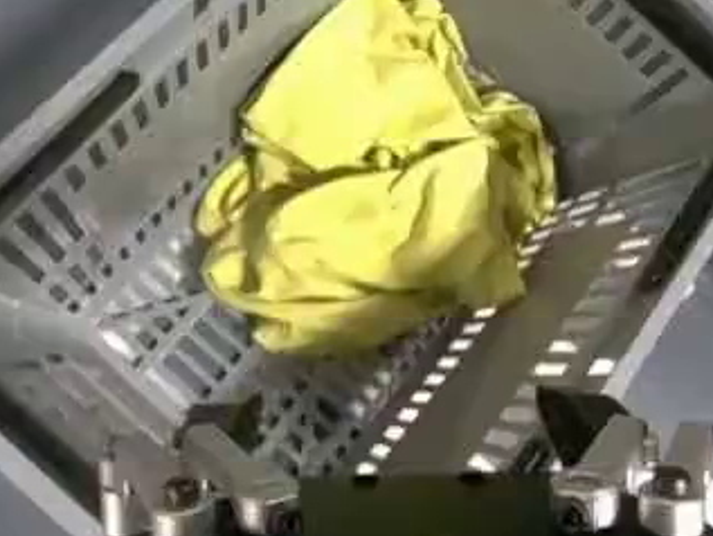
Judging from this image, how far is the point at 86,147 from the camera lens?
0.381 meters

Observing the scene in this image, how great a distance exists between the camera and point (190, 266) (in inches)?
22.43

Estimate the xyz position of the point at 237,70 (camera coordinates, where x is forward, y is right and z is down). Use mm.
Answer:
(478, -77, -128)

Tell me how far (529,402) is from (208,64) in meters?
0.268

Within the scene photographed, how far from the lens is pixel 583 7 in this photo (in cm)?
48.2

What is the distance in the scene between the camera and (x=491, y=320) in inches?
21.46

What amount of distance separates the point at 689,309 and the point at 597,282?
0.257 m

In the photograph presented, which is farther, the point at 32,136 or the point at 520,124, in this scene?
the point at 520,124

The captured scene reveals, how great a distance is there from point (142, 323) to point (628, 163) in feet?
1.239

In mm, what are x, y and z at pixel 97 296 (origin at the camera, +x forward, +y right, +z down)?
(533, -184, 20)

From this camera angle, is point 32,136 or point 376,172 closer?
point 32,136

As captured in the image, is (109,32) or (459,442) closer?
(459,442)

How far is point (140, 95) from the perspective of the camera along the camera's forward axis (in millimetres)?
395

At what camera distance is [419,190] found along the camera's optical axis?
53.2 centimetres

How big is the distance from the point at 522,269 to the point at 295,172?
0.187 metres

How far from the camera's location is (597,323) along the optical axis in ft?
1.362

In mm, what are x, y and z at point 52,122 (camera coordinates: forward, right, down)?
(348, -142, -68)

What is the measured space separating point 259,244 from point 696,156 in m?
0.296

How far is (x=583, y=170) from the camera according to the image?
1.921ft

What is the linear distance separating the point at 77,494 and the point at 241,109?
28.4 centimetres

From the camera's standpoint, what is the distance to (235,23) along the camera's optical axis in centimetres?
42.9
